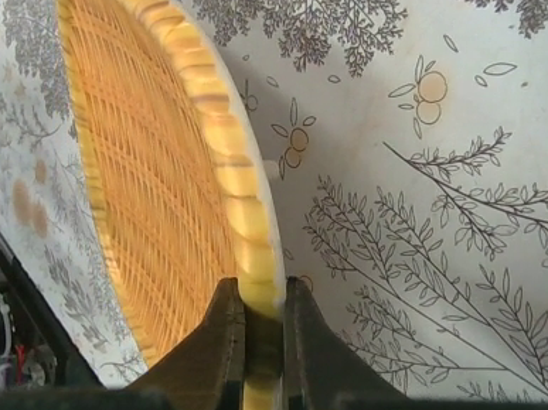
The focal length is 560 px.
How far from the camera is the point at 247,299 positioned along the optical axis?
0.122 meters

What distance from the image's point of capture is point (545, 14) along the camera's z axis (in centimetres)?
14.9

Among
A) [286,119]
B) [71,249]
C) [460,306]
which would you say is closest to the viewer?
[460,306]

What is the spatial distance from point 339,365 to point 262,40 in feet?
0.559

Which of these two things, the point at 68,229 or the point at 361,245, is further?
the point at 68,229

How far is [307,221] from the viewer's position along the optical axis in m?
0.222

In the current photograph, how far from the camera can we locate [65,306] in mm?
415

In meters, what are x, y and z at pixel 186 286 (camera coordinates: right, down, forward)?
(-0.036, 0.033, 0.226)

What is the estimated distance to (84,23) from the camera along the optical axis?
24.6 cm

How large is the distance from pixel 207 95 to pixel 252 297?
4.6 cm

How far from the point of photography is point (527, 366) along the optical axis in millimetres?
162

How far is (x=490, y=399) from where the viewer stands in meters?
0.171

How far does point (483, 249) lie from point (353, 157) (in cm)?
5.7

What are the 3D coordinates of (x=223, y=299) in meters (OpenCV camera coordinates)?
(-0.011, 0.021, 0.125)

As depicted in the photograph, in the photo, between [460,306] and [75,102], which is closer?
[460,306]

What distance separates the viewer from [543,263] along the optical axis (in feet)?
0.511

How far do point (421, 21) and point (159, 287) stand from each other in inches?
6.35

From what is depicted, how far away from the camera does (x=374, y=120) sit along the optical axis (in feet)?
0.634

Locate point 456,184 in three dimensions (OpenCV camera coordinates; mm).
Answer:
(57, -6, 173)

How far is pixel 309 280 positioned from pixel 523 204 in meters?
0.092

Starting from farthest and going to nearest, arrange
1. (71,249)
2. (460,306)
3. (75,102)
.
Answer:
(71,249)
(75,102)
(460,306)

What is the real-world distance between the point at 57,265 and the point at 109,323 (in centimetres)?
8.5

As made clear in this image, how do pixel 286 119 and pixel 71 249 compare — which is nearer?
pixel 286 119
